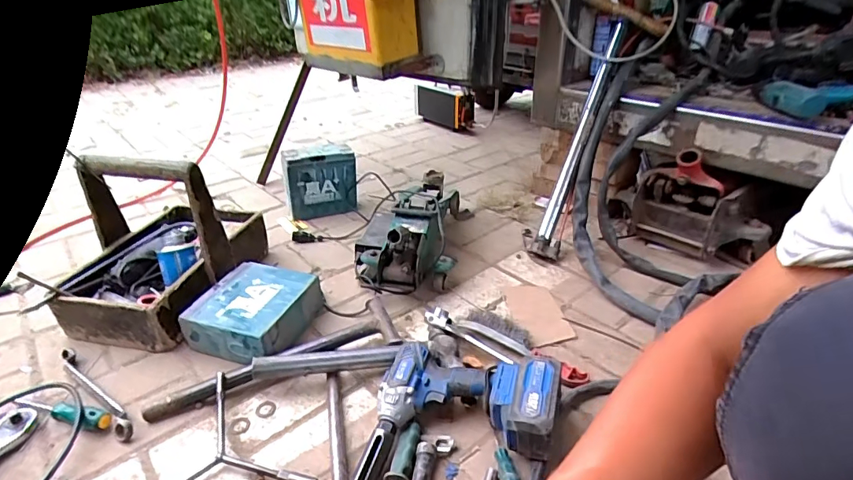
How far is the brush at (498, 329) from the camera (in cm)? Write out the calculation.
Opposite edges: (455, 319), (531, 353)
Real size across the view ≈ 14.3 cm
Apparent size = √((531 - 455)² + (353 - 319)²) = 83 px
Focal length ≈ 470 px
Depth = focal length × real size / apparent size = 470 × 14.3 / 83 = 81.0 cm
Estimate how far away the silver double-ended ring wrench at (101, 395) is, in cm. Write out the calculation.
Opposite edges: (63, 348), (132, 438)
Real size across the view ≈ 17.2 cm
Apparent size = √((132 - 63)² + (438 - 348)²) = 113 px
Depth = focal length × real size / apparent size = 470 × 17.2 / 113 = 71.5 cm
